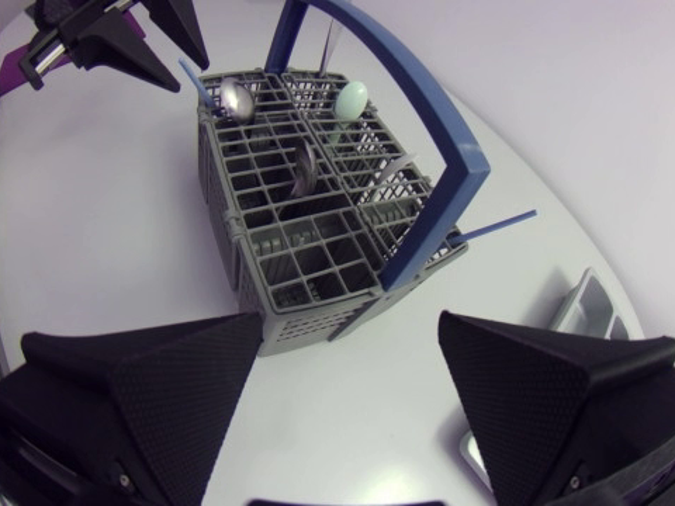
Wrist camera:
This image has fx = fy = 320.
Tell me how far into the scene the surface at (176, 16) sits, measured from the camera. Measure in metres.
0.138 metres

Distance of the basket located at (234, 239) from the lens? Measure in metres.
0.167 metres

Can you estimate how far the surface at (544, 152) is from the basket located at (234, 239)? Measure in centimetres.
67.5 centimetres

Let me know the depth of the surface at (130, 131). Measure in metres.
0.319 metres

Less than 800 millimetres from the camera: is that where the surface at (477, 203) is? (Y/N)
Y

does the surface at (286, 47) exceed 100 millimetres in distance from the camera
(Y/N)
Y

